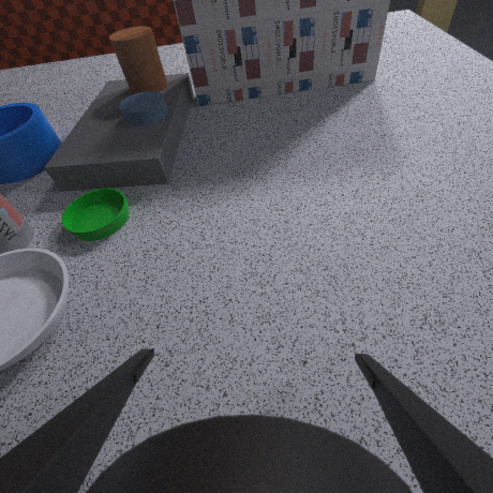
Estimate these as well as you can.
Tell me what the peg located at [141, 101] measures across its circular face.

4.8 centimetres

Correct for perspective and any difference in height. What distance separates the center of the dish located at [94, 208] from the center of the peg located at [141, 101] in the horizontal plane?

13.4 centimetres

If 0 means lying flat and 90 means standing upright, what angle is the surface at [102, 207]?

0 deg

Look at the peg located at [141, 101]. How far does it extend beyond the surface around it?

1.6 centimetres

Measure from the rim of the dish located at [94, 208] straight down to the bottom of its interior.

1.0 centimetres

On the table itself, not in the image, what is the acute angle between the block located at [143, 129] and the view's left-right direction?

89 deg

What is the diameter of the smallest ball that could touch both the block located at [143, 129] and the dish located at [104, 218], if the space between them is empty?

1.7 centimetres

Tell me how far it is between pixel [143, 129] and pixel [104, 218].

11.0 centimetres

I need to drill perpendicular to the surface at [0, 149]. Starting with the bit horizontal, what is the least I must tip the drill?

0 deg

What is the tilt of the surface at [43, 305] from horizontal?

0 deg

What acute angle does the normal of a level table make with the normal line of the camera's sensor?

40 deg

